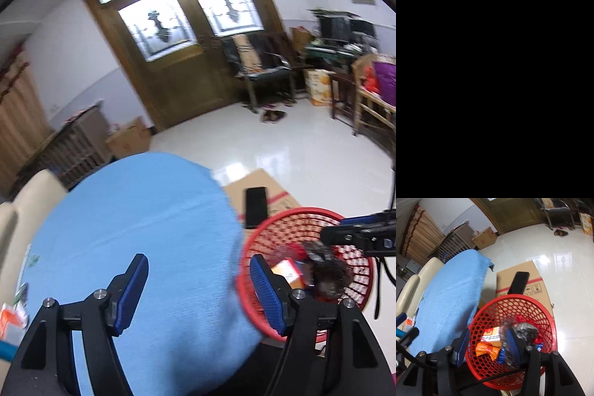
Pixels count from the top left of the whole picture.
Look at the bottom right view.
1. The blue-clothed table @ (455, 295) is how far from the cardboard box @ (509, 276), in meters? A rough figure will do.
0.29 meters.
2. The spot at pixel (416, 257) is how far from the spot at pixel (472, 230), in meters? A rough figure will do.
3.07 meters.
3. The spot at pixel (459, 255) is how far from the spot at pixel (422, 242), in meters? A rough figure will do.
3.36 meters.
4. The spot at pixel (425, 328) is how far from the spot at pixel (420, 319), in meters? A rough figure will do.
0.19 meters.
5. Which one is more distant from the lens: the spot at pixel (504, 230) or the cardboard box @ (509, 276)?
The spot at pixel (504, 230).
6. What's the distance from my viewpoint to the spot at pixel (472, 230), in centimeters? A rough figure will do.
199 centimeters.
